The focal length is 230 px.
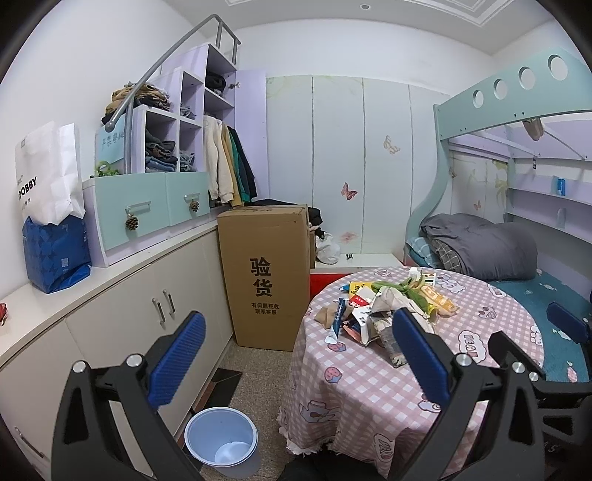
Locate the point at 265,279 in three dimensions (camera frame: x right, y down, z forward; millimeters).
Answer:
(-166, 165, 1155)

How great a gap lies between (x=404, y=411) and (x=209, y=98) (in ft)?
5.542

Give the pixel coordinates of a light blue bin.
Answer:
(221,440)

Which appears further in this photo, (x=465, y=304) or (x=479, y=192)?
(x=479, y=192)

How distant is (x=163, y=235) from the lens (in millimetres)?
846

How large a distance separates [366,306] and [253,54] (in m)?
2.048

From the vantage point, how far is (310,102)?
1488 millimetres

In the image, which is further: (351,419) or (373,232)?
(373,232)

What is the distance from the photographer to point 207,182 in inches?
45.35

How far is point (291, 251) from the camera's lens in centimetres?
109.7

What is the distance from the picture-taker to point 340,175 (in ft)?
5.358

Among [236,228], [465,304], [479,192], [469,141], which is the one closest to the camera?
[465,304]

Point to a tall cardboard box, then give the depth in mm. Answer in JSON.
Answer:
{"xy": [266, 274], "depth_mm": 1147}

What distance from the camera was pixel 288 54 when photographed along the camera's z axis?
1.364 metres

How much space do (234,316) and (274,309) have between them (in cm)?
25.7

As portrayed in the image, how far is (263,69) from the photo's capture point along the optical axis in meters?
1.416

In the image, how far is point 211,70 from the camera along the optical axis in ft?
4.059

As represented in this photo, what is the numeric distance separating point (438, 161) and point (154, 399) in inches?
78.19

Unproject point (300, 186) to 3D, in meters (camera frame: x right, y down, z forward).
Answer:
(0.021, -0.460, 1.688)
